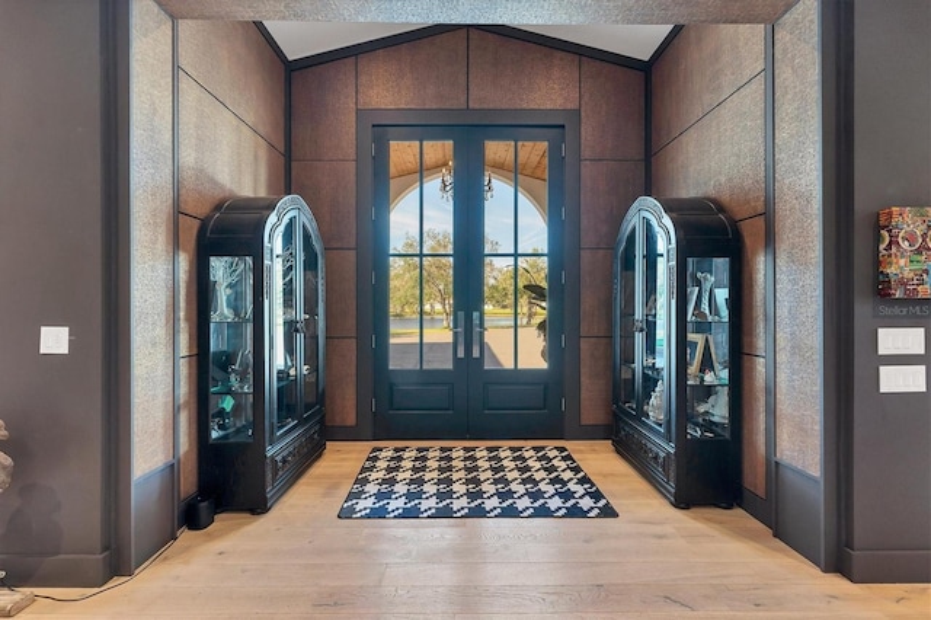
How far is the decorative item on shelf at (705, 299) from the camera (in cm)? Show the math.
Opposite edges: (706, 272), (703, 320)
True size ≈ 32.3 cm
Size in the image = √((706 - 703)² + (320 - 272)²) = 48 px
Focal length ≈ 530 px
Distance from the camera = focal length × true size / size in the image = 530 × 32.3 / 48 = 356.6 cm
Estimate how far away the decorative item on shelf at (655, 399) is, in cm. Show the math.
Opposite edges: (659, 379), (657, 423)
True size ≈ 32.4 cm
Size in the image = √((659 - 657)² + (423 - 379)²) = 44 px
Distance from the camera = focal length × true size / size in the image = 530 × 32.4 / 44 = 390.3 cm
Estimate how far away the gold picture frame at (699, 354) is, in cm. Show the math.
Opposite edges: (696, 333), (696, 381)
True size ≈ 32.2 cm
Size in the image = 381 - 333 = 48 px
Distance from the camera = focal length × true size / size in the image = 530 × 32.2 / 48 = 355.5 cm
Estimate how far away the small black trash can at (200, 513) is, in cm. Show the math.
Opposite edges: (199, 497), (199, 530)
True size ≈ 19.8 cm
Size in the image = 530 - 497 = 33 px
Distance from the camera = focal length × true size / size in the image = 530 × 19.8 / 33 = 318.0 cm
